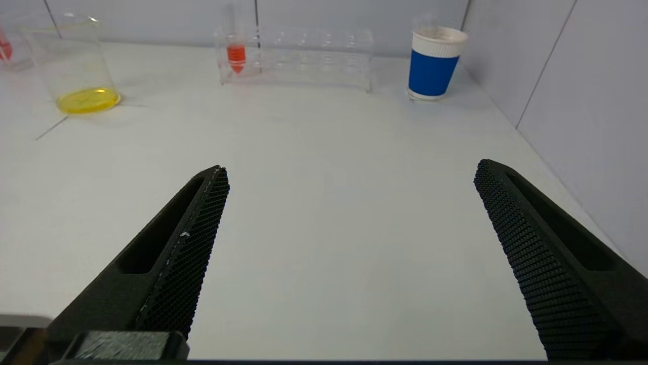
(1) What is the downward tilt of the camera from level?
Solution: 39 deg
